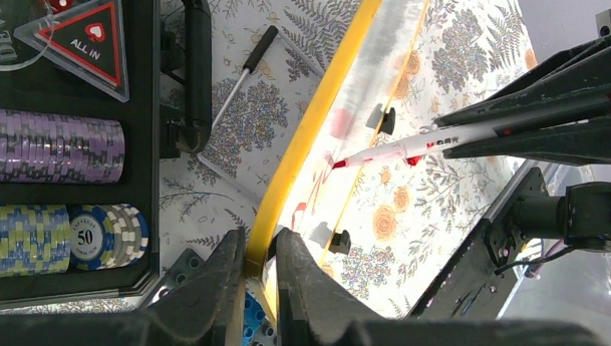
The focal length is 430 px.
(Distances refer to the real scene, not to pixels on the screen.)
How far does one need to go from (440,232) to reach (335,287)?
1.637 feet

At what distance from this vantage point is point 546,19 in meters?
0.812

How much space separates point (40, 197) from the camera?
0.230m

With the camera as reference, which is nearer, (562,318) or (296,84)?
(296,84)

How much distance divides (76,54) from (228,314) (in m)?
0.234

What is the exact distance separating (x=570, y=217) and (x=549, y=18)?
0.401 m

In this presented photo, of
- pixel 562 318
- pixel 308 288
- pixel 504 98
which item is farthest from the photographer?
pixel 562 318

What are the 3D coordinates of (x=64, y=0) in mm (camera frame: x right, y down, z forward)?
(-143, -102, 246)

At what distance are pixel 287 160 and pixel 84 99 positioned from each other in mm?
186

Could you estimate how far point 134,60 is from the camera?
276mm

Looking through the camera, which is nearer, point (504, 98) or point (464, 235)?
point (504, 98)

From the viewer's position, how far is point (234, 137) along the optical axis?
37.6 centimetres

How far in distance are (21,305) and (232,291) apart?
7.75 inches

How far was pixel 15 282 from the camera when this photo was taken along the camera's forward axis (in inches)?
8.61

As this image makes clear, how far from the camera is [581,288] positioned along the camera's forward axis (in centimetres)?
82.7

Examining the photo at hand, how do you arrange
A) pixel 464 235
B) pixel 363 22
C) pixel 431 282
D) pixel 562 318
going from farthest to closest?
pixel 562 318
pixel 464 235
pixel 431 282
pixel 363 22

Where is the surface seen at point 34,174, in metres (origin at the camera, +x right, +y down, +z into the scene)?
(-0.147, 0.000, 0.222)

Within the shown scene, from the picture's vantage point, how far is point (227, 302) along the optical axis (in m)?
0.082

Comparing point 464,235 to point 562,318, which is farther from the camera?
point 562,318

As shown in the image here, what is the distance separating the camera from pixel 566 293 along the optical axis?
2.572 feet

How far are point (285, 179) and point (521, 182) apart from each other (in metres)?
0.660

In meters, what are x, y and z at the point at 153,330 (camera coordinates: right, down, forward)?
(-0.014, 0.014, 0.037)

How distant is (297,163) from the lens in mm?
128
